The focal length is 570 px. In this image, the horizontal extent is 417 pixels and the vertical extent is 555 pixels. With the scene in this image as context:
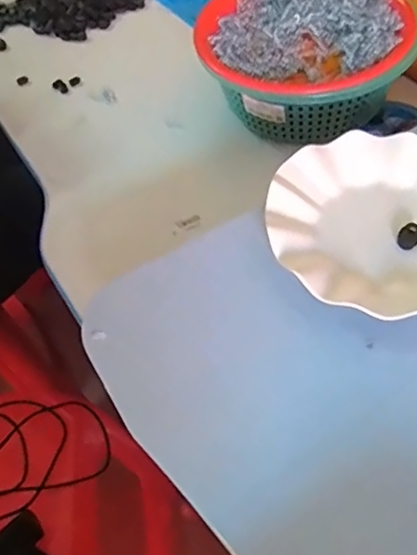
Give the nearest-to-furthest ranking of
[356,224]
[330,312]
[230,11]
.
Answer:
[330,312] → [356,224] → [230,11]

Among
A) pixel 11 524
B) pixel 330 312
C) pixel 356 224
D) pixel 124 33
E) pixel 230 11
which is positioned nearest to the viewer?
pixel 330 312

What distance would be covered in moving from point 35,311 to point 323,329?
971 millimetres

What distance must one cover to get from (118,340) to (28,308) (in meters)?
0.902

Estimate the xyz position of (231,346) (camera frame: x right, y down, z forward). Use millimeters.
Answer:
(16, 49, 408)

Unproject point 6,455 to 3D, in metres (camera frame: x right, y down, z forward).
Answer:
(-0.222, 0.195, 0.636)

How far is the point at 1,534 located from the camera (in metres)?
0.582

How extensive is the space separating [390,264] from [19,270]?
47.2 centimetres

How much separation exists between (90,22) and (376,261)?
621 mm

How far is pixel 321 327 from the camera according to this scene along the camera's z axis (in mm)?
409

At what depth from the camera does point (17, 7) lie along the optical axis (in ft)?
2.931

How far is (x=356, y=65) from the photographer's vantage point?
0.583 m

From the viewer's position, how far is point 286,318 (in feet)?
1.356

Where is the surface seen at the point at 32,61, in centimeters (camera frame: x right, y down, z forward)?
(-24.3, -29.8, 81.1)

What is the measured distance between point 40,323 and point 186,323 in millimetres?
913

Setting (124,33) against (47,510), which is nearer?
(47,510)

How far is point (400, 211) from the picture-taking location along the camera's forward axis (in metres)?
0.470

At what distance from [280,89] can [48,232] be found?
10.95 inches

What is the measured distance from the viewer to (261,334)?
0.409 metres

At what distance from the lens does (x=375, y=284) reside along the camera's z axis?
43.0 centimetres

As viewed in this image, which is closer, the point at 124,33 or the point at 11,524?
the point at 11,524

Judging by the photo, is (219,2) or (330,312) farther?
(219,2)

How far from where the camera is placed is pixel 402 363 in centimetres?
39.5
